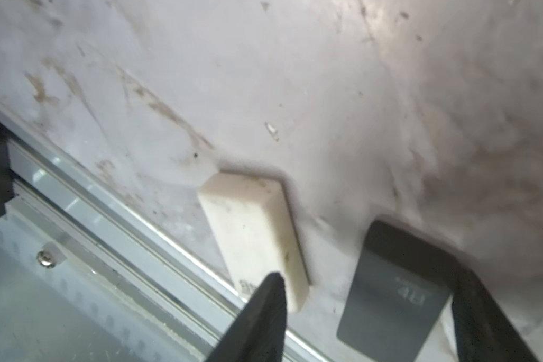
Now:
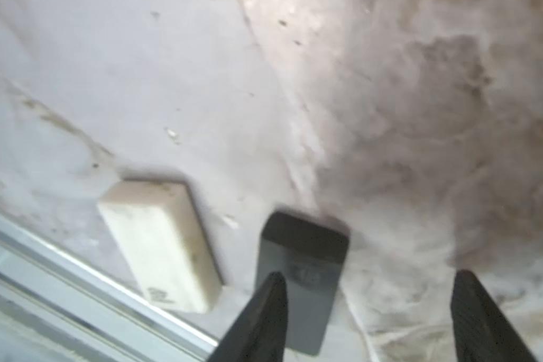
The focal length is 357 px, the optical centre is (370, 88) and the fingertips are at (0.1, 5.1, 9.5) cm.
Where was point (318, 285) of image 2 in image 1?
[421, 305]
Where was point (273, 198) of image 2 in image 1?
[372, 205]
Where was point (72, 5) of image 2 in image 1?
out of view
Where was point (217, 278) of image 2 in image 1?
[305, 278]
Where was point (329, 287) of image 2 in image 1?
[431, 308]
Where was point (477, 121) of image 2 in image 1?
out of view
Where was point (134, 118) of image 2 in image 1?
[235, 112]
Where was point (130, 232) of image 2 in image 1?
[227, 225]
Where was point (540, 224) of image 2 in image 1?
out of view
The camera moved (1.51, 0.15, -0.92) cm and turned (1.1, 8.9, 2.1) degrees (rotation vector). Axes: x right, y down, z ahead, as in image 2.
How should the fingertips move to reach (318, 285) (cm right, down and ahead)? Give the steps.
Match in image 1: (421, 305)
Lens distortion: small
Corrected for the turn = (421, 305) rotated by (-1.1, -8.9, -2.1) degrees = (374, 311)
Shift in x = 374 − 318 = 56 px
Pixels from centre = 374 − 370 = 4 px
Depth = (focal length × move right − pixels from centre × move ahead) / shift = (357 × 1.51 − 4 × (-0.92)) / 56 = (539.07 − (-3.68)) / 56 = 542.75 / 56 = 9.7 cm
Right of the camera ≈ -1.4 cm
Down from the camera ≈ 5.0 cm
From the fingertips = (right, down, depth) − fingertips = (-1.4, 5.0, 9.7) − (0.1, 5.1, 9.5) = (-1.5, -0.1, 0.2) cm
Between the fingers? yes
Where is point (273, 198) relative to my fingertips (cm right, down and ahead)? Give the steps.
Match in image 1: (372, 205)
Lens distortion: small
Corrected for the turn = (372, 205) rotated by (-1.1, -8.9, -2.1) degrees = (321, 215)
Shift in x = 321 − 273 = 48 px
Pixels from centre = 321 − 370 = -49 px
Depth = (focal length × move right − pixels from centre × move ahead) / shift = (357 × 1.51 − (-49) × (-0.92)) / 48 = (539.07 − 45.08) / 48 = 493.99 / 48 = 10.3 cm
Right of the camera ≈ -2.8 cm
Down from the camera ≈ 3.0 cm
From the fingertips = (right, down, depth) − fingertips = (-2.8, 3.0, 10.3) − (0.1, 5.1, 9.5) = (-2.9, -2.1, 0.8) cm
Between the fingers? no
